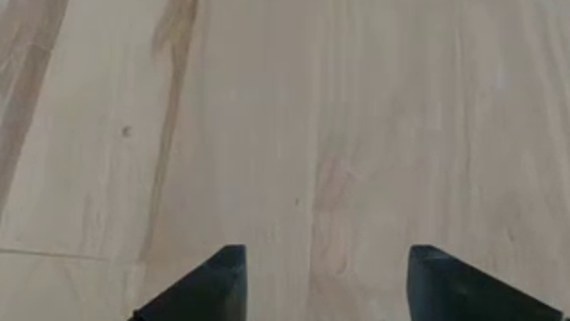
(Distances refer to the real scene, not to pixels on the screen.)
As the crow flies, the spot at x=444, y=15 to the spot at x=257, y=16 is 65mm.
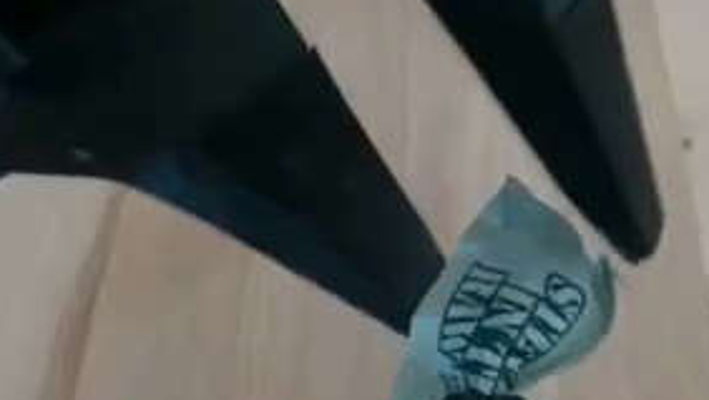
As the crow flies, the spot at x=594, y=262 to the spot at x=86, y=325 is 181mm.
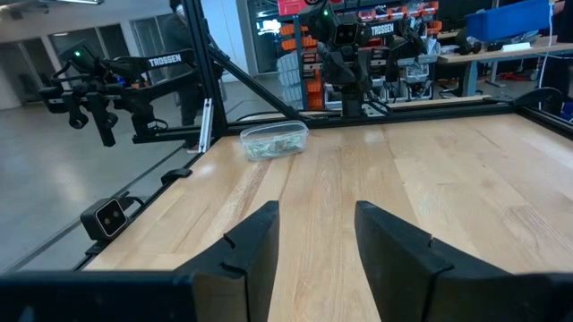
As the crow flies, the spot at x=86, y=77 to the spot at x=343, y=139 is 689mm.
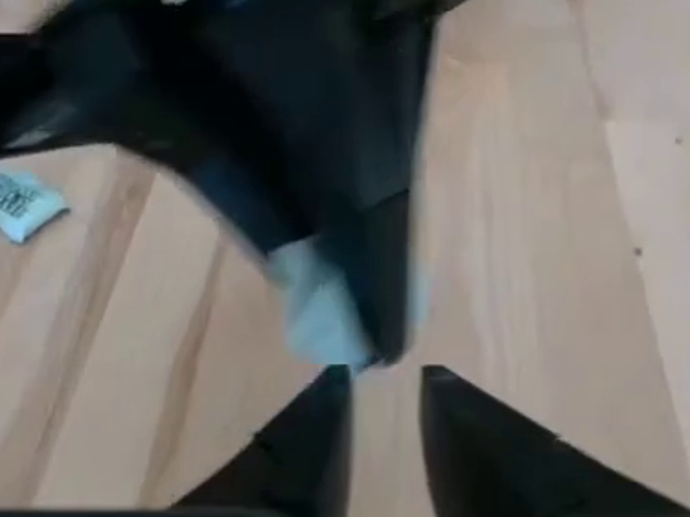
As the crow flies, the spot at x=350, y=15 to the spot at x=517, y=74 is 285mm.
